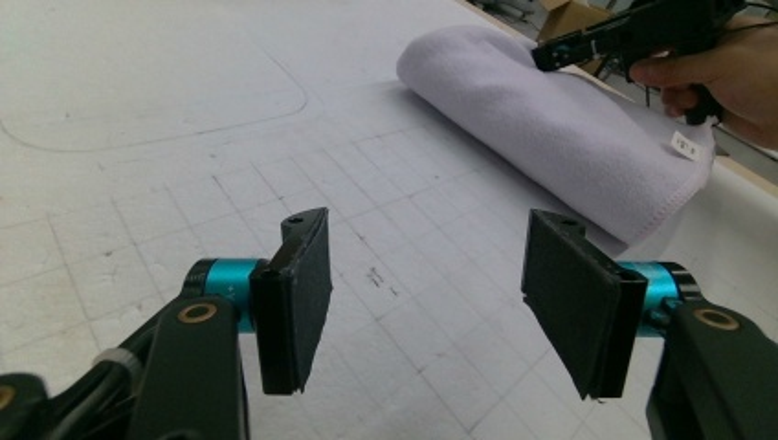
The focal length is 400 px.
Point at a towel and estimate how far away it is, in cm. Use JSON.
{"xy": [588, 142], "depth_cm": 22.1}
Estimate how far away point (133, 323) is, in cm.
12.3
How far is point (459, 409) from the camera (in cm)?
13.4
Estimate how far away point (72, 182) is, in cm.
15.4
